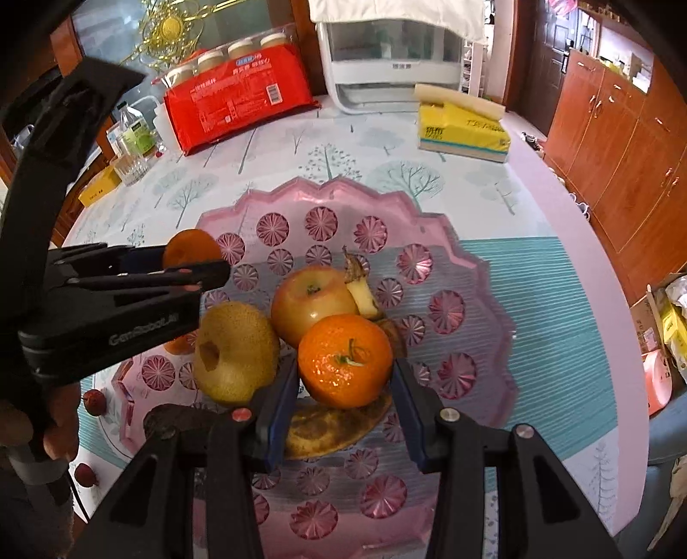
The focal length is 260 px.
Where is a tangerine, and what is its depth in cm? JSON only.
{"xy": [344, 354], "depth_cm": 10.3}
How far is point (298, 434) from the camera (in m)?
0.141
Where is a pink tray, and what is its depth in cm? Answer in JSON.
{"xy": [361, 499], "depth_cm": 11.7}
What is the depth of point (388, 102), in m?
0.385
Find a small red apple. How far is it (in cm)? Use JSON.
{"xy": [311, 293], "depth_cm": 16.2}
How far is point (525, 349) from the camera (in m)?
0.183
